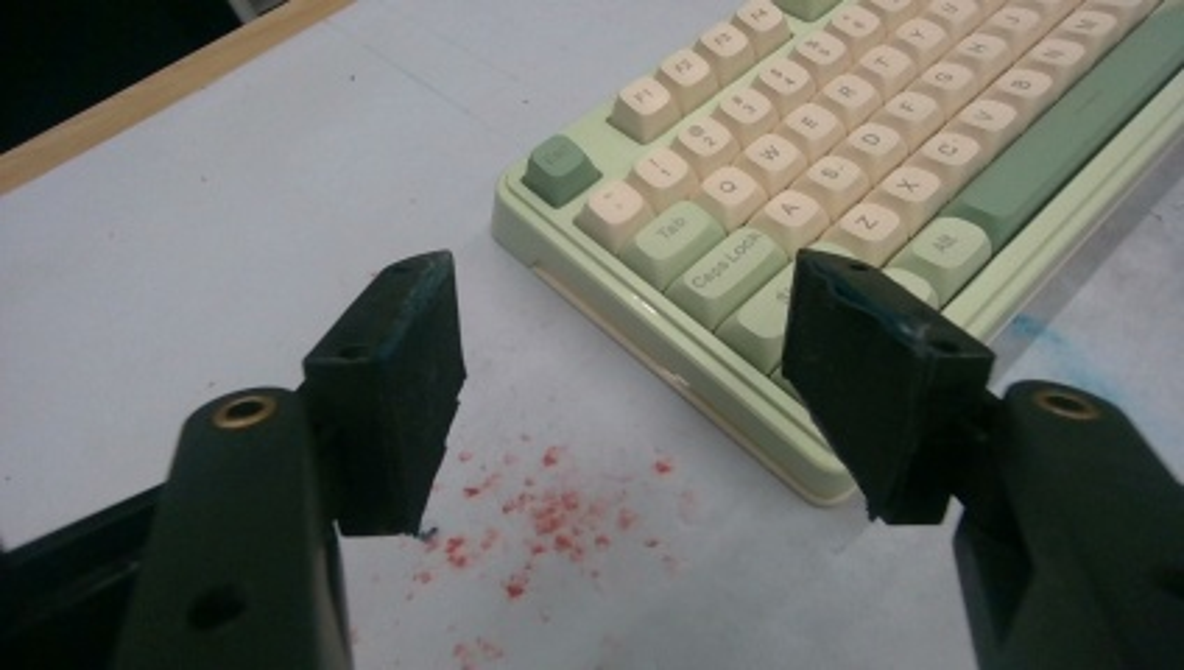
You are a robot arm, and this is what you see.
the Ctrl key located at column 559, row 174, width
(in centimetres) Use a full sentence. For the Ctrl key located at column 559, row 174, the width is 1.9 cm.
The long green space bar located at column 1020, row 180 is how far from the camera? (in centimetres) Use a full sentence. The distance between the camera and the long green space bar located at column 1020, row 180 comes out to 16.7 cm.
